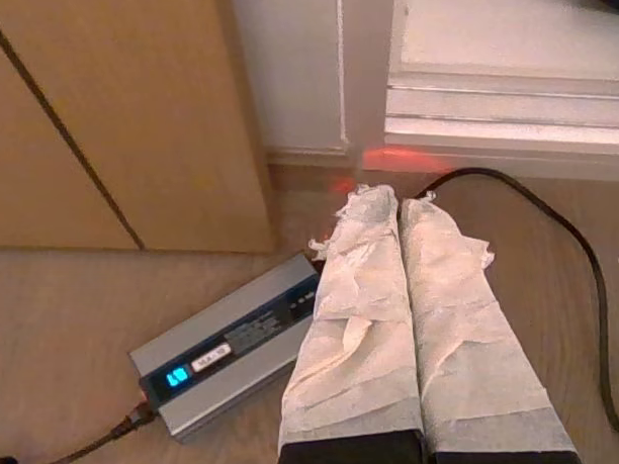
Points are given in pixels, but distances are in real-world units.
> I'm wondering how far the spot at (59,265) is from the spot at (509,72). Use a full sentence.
Between the spot at (509,72) and the spot at (59,265), the distance is 600 millimeters.
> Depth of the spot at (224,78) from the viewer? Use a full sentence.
The spot at (224,78) is at a depth of 502 millimeters.
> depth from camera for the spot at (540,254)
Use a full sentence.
The spot at (540,254) has a depth from the camera of 787 millimeters.
